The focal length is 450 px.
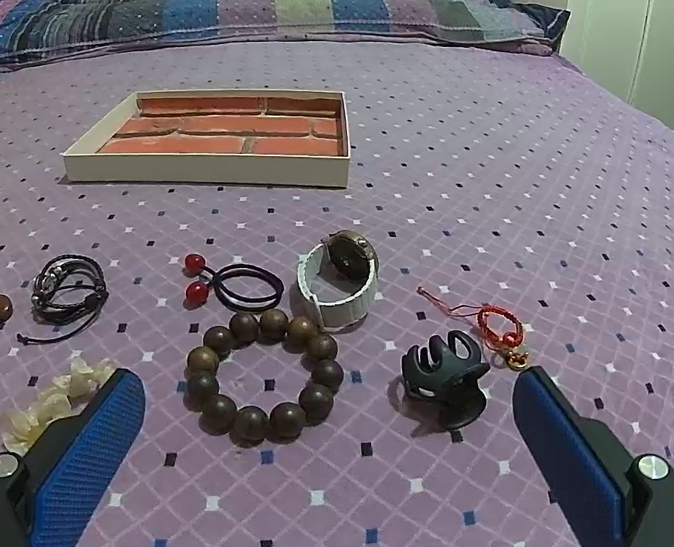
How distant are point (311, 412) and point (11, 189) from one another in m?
0.458

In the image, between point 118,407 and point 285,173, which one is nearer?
point 118,407

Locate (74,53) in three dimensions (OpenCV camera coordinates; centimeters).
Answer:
(-74.2, -61.4, 99.6)

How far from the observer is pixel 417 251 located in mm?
377

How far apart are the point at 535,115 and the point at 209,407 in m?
0.749

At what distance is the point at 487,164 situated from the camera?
0.539m

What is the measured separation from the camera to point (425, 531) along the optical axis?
0.656ft

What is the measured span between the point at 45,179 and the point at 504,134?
643mm

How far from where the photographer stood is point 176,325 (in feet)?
0.960

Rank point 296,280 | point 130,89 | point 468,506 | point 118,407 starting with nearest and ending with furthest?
point 118,407 < point 468,506 < point 296,280 < point 130,89

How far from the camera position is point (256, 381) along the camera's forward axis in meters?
0.263

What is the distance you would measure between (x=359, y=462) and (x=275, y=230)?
8.96 inches

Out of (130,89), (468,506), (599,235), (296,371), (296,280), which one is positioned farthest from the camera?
(130,89)

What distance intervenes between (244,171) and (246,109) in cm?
23.4

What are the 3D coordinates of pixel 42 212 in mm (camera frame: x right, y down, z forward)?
(-309, -61, 394)

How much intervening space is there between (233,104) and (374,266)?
44.4 cm

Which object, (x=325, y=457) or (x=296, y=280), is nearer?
(x=325, y=457)

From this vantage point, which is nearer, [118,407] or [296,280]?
[118,407]

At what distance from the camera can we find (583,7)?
1163mm

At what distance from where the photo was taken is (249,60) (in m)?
0.925

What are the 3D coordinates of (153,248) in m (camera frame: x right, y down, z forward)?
(-0.155, -0.020, 0.358)

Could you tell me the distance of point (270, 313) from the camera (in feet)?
0.941

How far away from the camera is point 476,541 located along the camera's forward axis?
0.639 feet
